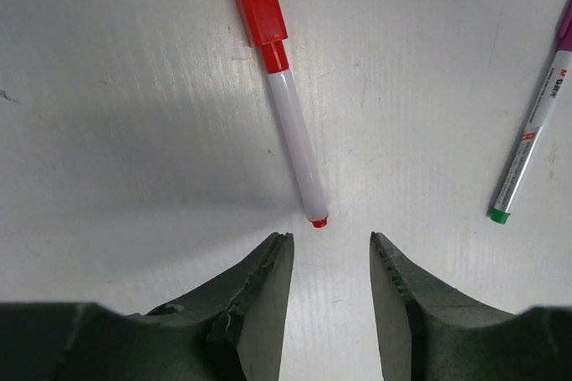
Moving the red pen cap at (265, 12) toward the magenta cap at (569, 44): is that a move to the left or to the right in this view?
right
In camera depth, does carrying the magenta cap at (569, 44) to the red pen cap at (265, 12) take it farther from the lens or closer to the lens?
closer
